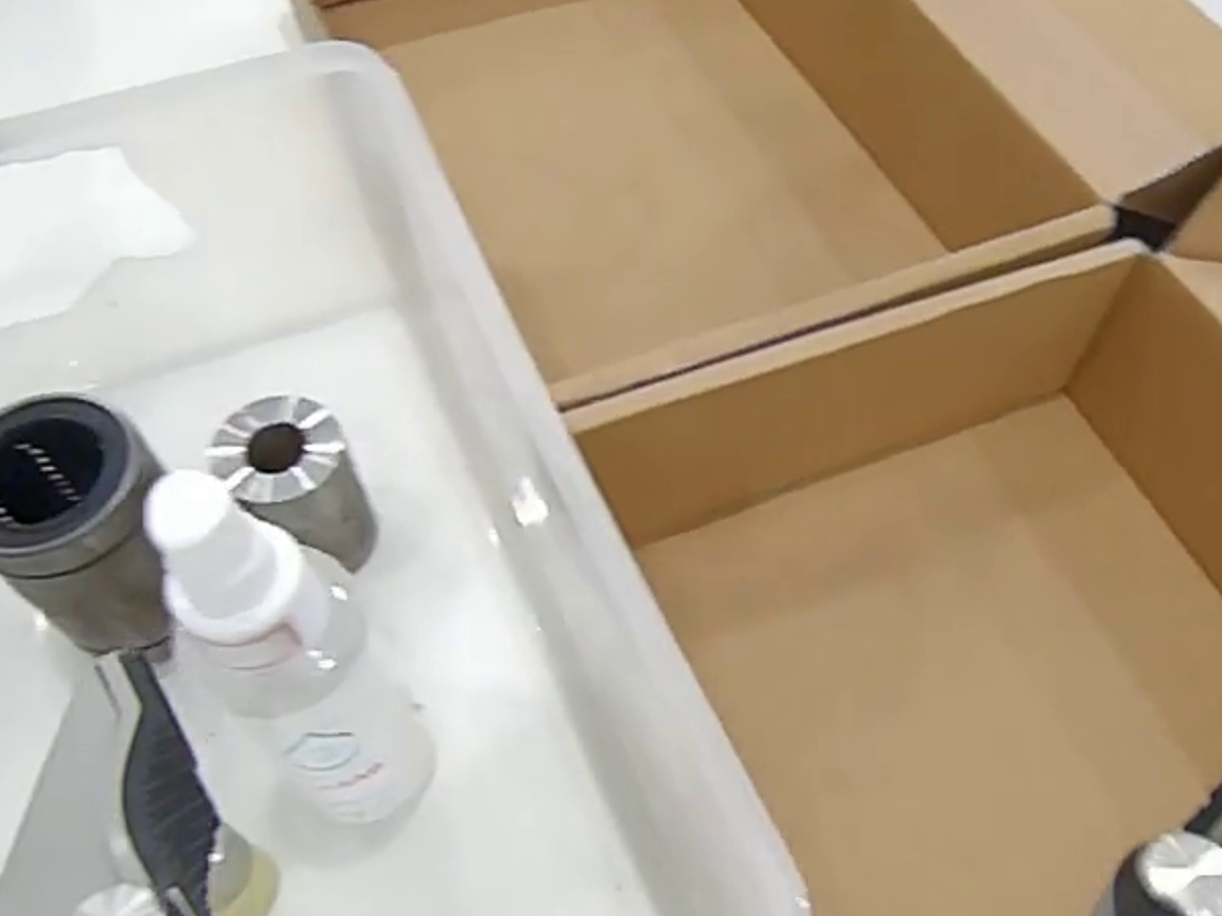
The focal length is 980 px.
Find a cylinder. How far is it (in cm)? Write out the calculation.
Position in the image: (45, 484)
Endpoints: (47, 399), (59, 629)
Apparent size = √((59 − 47)² + (629 − 399)²) = 230 px
Real size ≈ 6.3 cm
Depth = focal length × real size ÷ apparent size = 980 × 6.3 ÷ 230 = 26.8 cm
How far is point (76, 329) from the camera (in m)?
0.33
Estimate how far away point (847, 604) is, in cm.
32.2
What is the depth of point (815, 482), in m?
0.34
